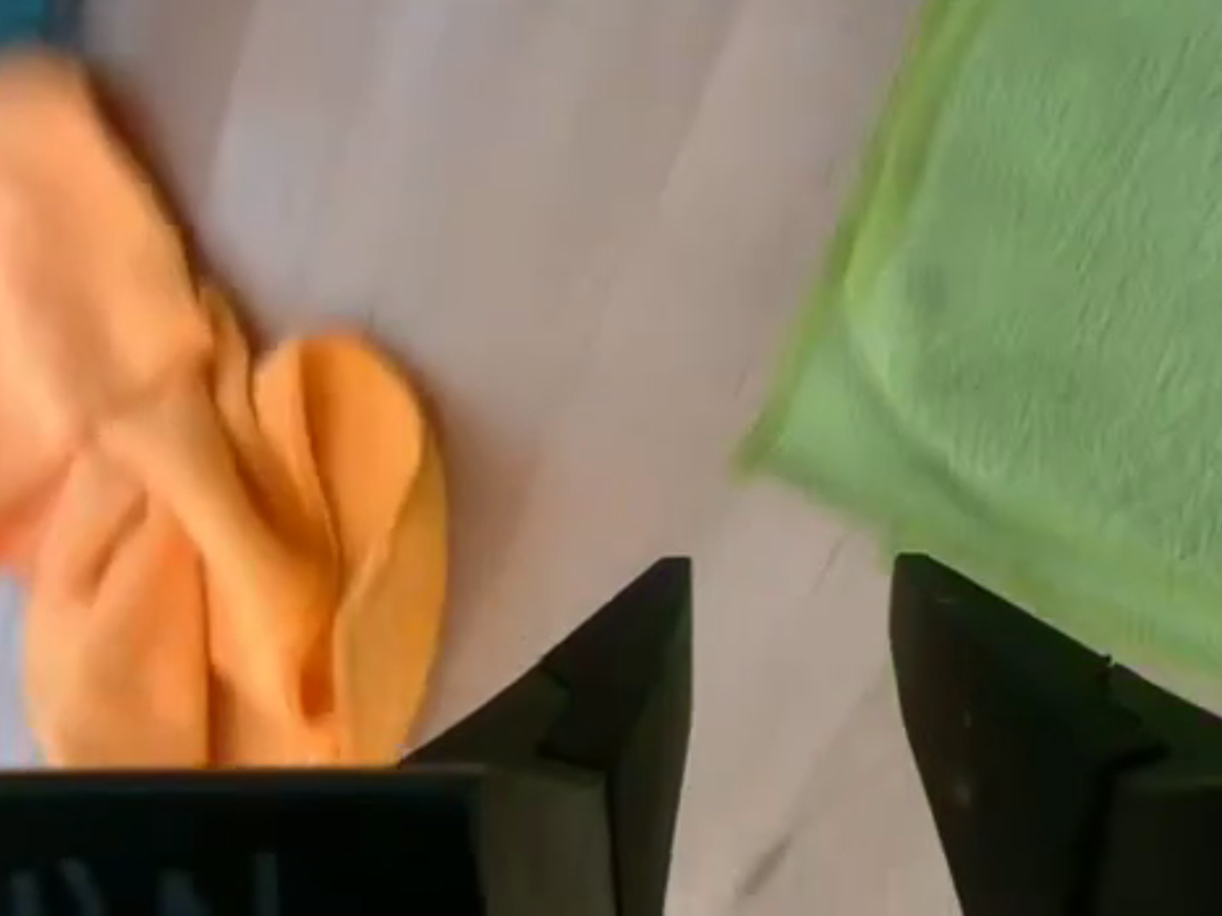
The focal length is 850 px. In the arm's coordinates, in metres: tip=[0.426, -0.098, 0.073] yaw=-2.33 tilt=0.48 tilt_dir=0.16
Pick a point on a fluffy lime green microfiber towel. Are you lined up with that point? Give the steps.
Fluffy lime green microfiber towel: pixel (1157, 383)
Spot straight below the gripper: (885, 524)
Gap right in the picture ≈ 0.050 m
Gap up in the picture ≈ 0.028 m
Picture right, in the arm's axes = (cos(yaw), sin(yaw)) = (cos(-2.33), sin(-2.33)) = (-0.688, -0.725)
Picture up, in the arm's axes = (-sin(yaw), cos(yaw)) = (0.725, -0.688)
Move = gap right × picture right + gap up × picture up = 0.050 × (-0.688, -0.725) + 0.028 × (0.725, -0.688) = (-0.014, -0.056) m
Goal = tip + move = (0.426, -0.098) + (-0.014, -0.056) = (0.412, -0.154) m
Distance to move = √((-0.014)² + (-0.056)²) = 0.058 m
Lined up (within 0.02 m)? 0.058 ≥ 0.02, so no
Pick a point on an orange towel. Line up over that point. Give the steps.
Orange towel: pixel (192, 485)
Spot straight below the gripper: (885, 524)
Gap right in the picture ≈ -0.185 m
Gap up in the picture ≈ 0.003 m
Picture right, in the arm's axes = (cos(yaw), sin(yaw)) = (cos(-2.33), sin(-2.33)) = (-0.688, -0.725)
Picture up, in the arm's axes = (-sin(yaw), cos(yaw)) = (0.725, -0.688)
Move = gap right × picture right + gap up × picture up = -0.185 × (-0.688, -0.725) + 0.003 × (0.725, -0.688) = (0.129, 0.132) m
Goal = tip + move = (0.426, -0.098) + (0.129, 0.132) = (0.555, 0.034) m
Distance to move = √(0.129² + 0.132²) = 0.185 m
Lined up before the move (within 0.02 m)? 0.185 ≥ 0.02, so no
